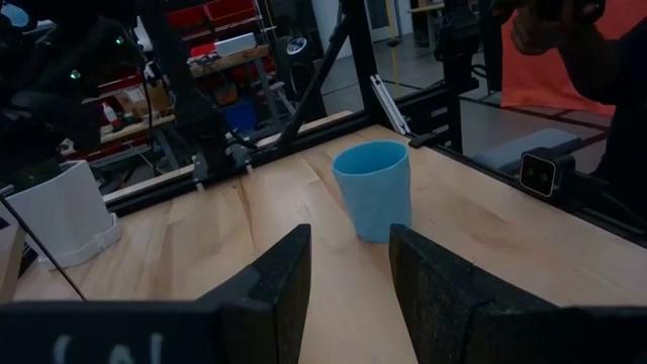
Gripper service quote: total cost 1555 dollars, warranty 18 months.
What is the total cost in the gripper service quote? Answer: 1555 dollars
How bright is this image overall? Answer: It is fairly dim, with many dark areas in the background and around the edges.
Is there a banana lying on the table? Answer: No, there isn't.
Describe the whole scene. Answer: A light blue cup-like container stands on a wooden tabletop, with two black gripper fingers in the foreground. A white pot sits at the left, and dark frame bars run along the table's edges. Behind them is a cluttered workshop area with a workbench and red items, and part of a person's arm shows at the upper right.
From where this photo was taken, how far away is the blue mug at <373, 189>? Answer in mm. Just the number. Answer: 345
